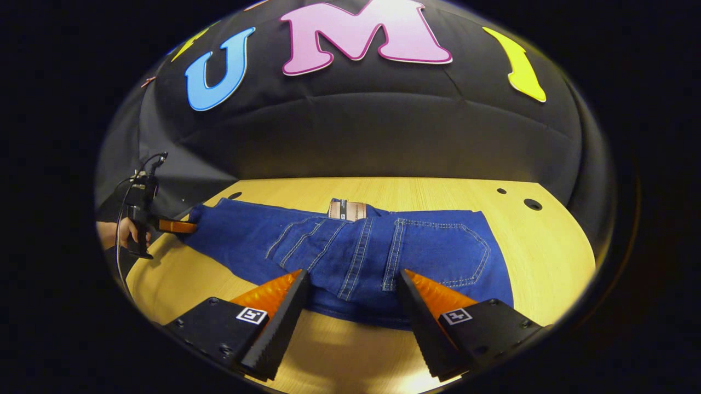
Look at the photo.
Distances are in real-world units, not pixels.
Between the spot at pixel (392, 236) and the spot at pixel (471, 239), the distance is 11.1 cm.
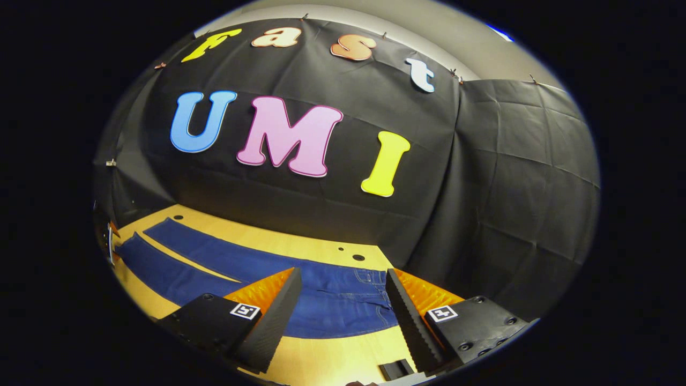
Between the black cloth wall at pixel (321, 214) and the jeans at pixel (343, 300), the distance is 37.6 cm.
